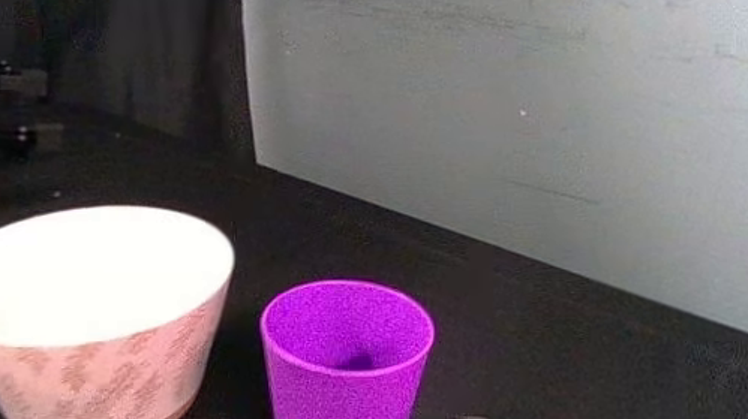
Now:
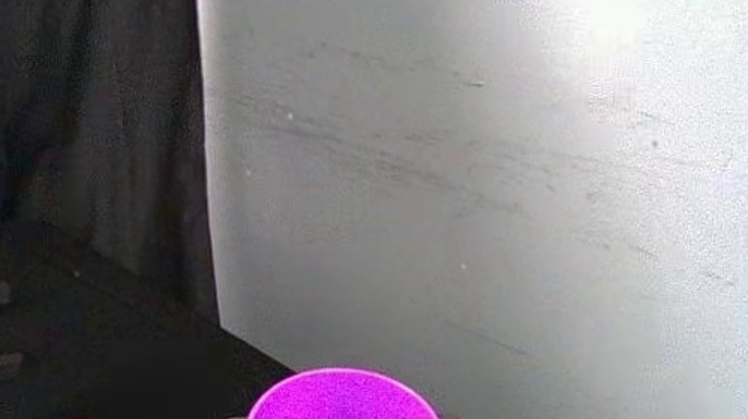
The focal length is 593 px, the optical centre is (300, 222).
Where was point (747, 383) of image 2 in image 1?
out of view
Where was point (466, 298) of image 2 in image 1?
[529, 149]
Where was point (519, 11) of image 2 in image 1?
out of view
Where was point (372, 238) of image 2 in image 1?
[423, 100]
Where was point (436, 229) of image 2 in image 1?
[494, 77]
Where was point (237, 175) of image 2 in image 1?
[277, 59]
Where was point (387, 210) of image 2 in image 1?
[439, 65]
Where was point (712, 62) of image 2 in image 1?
out of view
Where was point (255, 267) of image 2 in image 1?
[298, 156]
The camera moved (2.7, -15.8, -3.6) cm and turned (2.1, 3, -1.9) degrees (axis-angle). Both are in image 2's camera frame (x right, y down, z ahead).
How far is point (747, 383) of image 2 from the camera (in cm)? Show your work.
In image 1: out of view, so can't triangulate
Depth ≈ 60.3 cm
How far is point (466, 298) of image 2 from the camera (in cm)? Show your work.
In image 1: (529, 149)
Lens distortion: small
Without the rotation = (529, 149) rotated by (-2.1, -3, 1.9) degrees = (495, 179)
Disparity in y = 179 - 298 = -119 px
Pixels from centre = 179 - 222 = -43 px
Depth = (focal length × move down - pixels from centre × move ahead) / disparity = (593 × (-15.8) - (-43) × (-3.6)) / (-119) = (-9369.4 - 154.8) / (-119) = -9524.2 / (-119) = 80.0 cm
